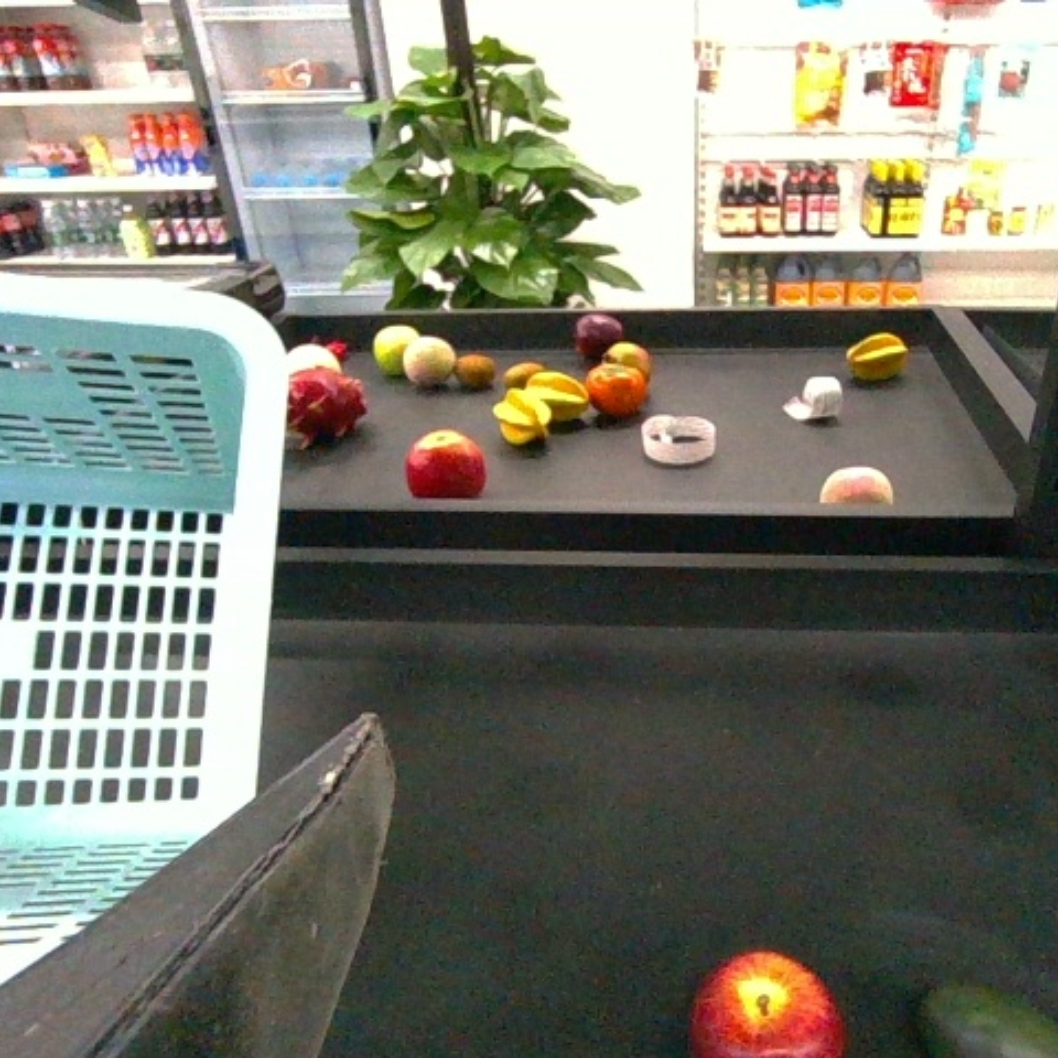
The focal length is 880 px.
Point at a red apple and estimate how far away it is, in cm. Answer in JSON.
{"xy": [763, 1008], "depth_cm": 44.6}
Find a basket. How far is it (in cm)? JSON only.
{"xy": [117, 402], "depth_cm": 41.9}
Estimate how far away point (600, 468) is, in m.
1.101
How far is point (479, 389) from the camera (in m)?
1.342
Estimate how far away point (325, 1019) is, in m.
0.083
